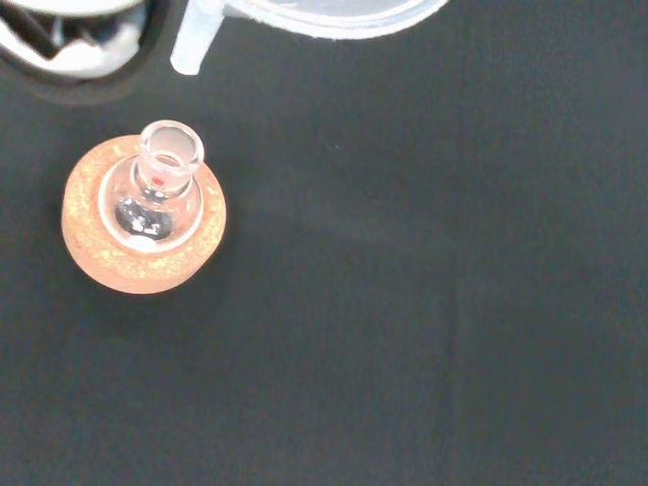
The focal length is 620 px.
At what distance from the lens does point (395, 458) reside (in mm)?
361

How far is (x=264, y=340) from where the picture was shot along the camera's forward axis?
1.141 feet

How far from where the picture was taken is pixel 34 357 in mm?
298

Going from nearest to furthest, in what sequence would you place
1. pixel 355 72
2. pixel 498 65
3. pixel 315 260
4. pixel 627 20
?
pixel 315 260 < pixel 355 72 < pixel 498 65 < pixel 627 20

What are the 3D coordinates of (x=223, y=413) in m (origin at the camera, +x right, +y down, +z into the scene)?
(-0.055, 0.090, 0.327)

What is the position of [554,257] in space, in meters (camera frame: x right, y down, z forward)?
(0.168, 0.010, 0.461)

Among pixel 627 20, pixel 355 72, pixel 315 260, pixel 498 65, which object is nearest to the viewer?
pixel 315 260

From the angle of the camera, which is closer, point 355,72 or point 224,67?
point 224,67

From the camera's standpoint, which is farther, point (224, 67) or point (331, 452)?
point (224, 67)

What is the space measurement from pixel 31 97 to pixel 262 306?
0.167 meters

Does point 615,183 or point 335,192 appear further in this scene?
point 615,183

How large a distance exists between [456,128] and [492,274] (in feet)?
0.366

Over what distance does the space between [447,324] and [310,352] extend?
0.327 feet

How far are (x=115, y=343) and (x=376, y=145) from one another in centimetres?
21.1

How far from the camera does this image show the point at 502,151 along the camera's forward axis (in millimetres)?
469

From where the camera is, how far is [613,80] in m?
0.550

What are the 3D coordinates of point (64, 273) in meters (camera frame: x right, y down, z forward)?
(-0.132, 0.015, 0.314)

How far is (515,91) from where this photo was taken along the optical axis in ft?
1.620

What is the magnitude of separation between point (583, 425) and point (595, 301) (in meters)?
0.094

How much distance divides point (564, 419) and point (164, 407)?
0.267 metres

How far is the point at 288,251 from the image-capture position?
37.0 cm

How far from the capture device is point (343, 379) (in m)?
0.362

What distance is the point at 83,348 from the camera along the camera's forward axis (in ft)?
1.009
